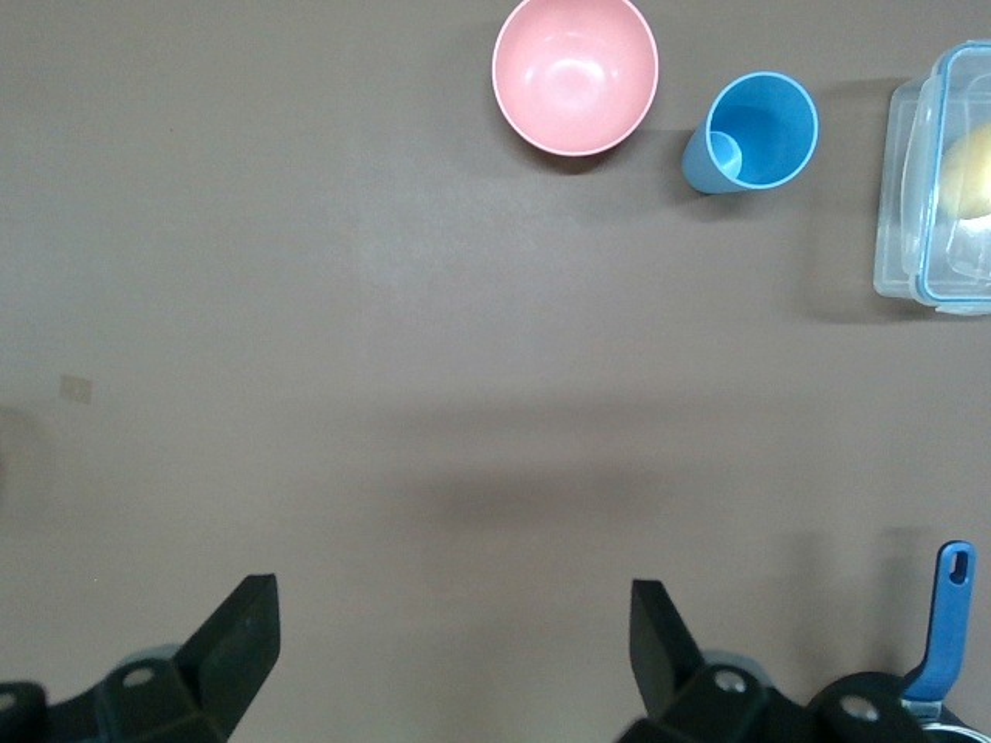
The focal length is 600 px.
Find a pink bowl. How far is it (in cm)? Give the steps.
Position in the image: (576, 65)
Edges: (493, 78), (657, 78)
Span in pixels = 657 - 493 = 164 px
Real span ≈ 13.4 cm
Distance = focal length × real span / span in pixels = 600 × 13.4 / 164 = 49.0 cm
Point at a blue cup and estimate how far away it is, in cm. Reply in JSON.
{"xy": [754, 140], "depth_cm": 50.8}
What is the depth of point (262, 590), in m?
0.14
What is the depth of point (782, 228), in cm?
54.8
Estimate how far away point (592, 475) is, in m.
0.58
